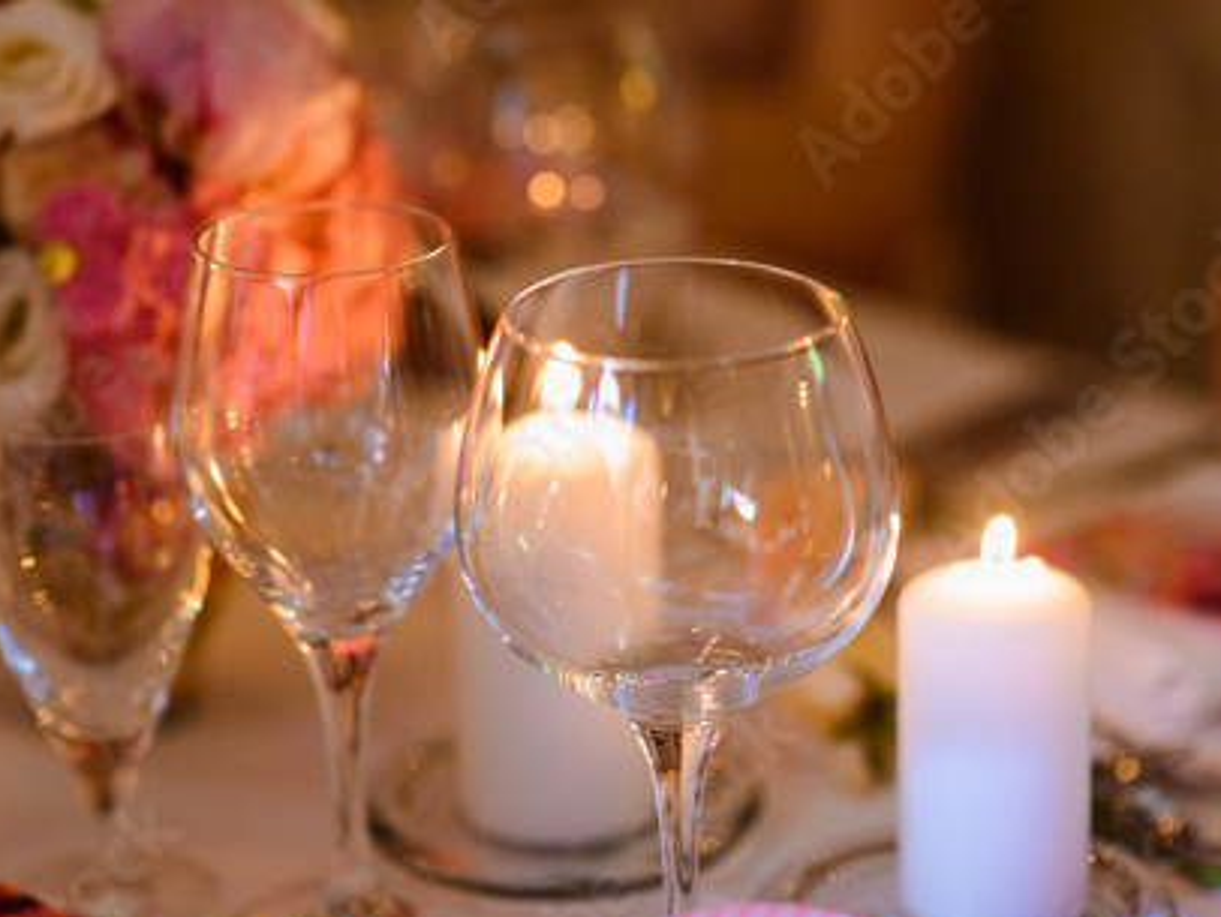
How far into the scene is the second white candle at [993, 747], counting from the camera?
The depth is 0.793m.

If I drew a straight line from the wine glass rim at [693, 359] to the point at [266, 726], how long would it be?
Estimated: 0.329m.

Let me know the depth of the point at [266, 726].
Approximately 0.961m.

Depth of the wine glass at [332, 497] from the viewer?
Approximately 0.810m.

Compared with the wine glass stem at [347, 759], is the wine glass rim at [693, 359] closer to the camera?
Yes.

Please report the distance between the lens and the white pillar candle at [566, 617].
Somewhere near 0.716m.

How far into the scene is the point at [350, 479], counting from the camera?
Maybe 0.808m.

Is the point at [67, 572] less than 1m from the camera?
Yes.

